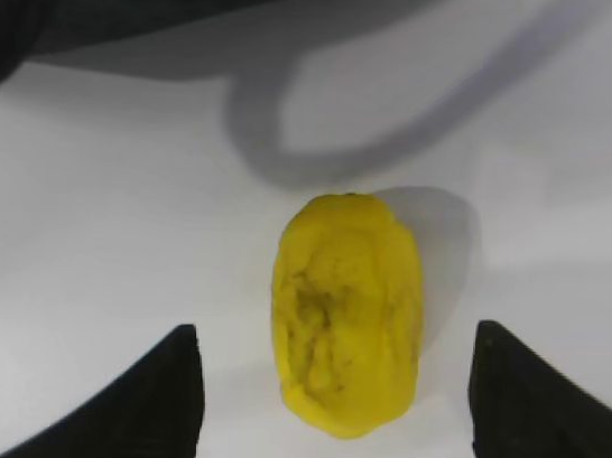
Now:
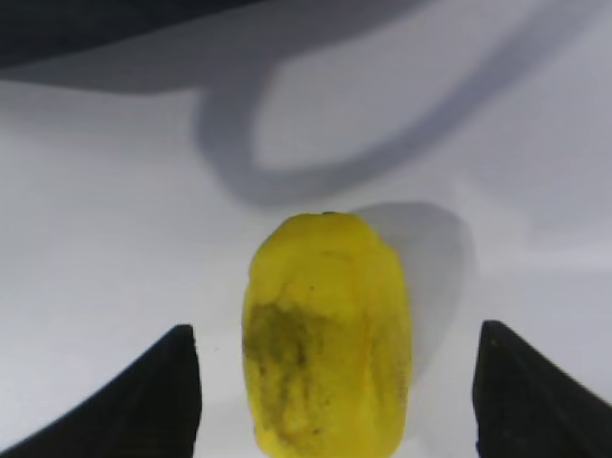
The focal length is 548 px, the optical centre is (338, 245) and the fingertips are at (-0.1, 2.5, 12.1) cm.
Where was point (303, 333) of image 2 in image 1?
[328, 300]
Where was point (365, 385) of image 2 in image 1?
[384, 348]
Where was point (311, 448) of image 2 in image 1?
[334, 404]
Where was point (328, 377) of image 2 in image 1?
[351, 340]
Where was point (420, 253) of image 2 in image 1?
[432, 234]
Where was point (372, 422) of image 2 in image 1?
[389, 381]
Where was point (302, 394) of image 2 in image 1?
[326, 355]
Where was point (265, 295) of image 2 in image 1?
[293, 265]
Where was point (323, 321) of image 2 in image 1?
[346, 290]
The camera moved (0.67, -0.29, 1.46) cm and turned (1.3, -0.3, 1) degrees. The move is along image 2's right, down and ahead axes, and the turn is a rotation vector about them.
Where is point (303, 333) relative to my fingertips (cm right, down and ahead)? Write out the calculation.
Same point in image 1: (328, 300)
Lens distortion: small
Corrected for the turn = (328, 300) rotated by (-1.3, 0.3, -1) degrees = (332, 313)
Disparity in x = 332 - 303 = 29 px
Pixels from centre = 332 - 338 = -6 px
Depth = (focal length * move right - pixels from centre * move ahead) / disparity = (548 * 0.67 - (-6) * 1.46) / 29 = (367.16 - (-8.76)) / 29 = 375.92 / 29 = 13.0 cm
Right of the camera = (x - centre x) * depth / focal length = (303 - 338) * 13.0 / 548 = -0.8 cm
Down from the camera = (y - centre y) * depth / focal length = (333 - 245) * 13.0 / 548 = 2.1 cm
From the fingertips = (right, down, depth) - fingertips = (-0.8, 2.1, 13.0) - (-0.1, 2.5, 12.1) = (-0.7, -0.4, 0.9) cm
Between the fingers? maybe
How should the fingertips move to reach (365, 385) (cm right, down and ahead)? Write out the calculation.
Same point in image 1: (384, 348)
Lens distortion: small
Corrected for the turn = (384, 348) rotated by (-1.3, 0.3, -1) degrees = (389, 360)
Disparity in y = 360 - 385 = -25 px
Pixels from centre = 360 - 245 = 115 px
Depth = (focal length * move down - pixels from centre * move ahead) / disparity = (548 * (-0.29) - 115 * 1.46) / (-25) = (-158.92 - 167.9) / (-25) = -326.82 / (-25) = 13.1 cm
Right of the camera = (x - centre x) * depth / focal length = (365 - 338) * 13.1 / 548 = 0.6 cm
Down from the camera = (y - centre y) * depth / focal length = (385 - 245) * 13.1 / 548 = 3.3 cm
From the fingertips = (right, down, depth) - fingertips = (0.6, 3.3, 13.1) - (-0.1, 2.5, 12.1) = (0.7, 0.8, 1.0) cm
Between the fingers? maybe
